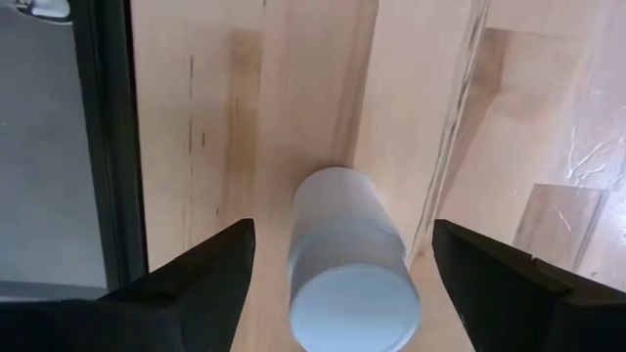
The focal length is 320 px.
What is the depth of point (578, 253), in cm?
16.6
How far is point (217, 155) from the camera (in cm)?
14.2
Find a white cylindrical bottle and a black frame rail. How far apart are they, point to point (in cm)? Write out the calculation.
White cylindrical bottle: at (348, 259), depth ≈ 8.0 cm
Black frame rail: at (103, 147), depth ≈ 13.8 cm
Offset across the image ≈ 10.7 cm
Depth offset = 13.8 - 8.0 = 5.8 cm
Total distance = sqrt(offset across the image^2 + depth offset^2) = sqrt(10.7^2 + 5.8^2) = 12.2 cm
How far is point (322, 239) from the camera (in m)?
0.09
